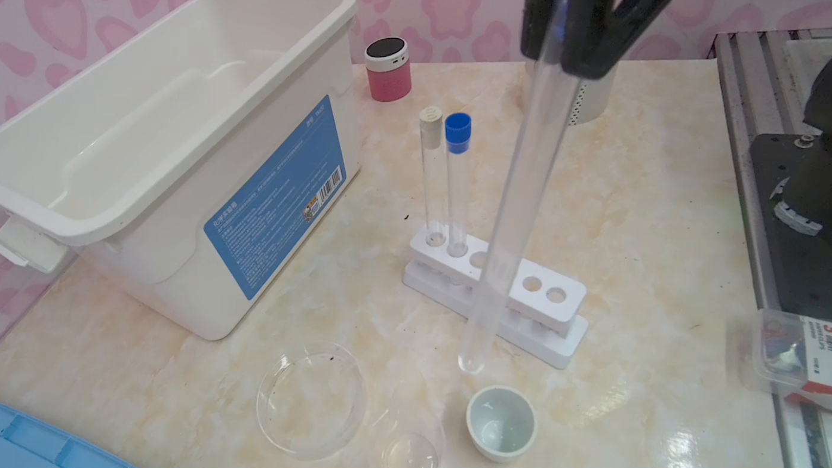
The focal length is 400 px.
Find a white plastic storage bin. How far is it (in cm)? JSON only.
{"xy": [183, 162], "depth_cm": 26.9}
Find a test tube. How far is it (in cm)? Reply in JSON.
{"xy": [458, 124], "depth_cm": 24.0}
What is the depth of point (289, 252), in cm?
42.5
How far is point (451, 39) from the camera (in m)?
0.651
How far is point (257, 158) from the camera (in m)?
0.337
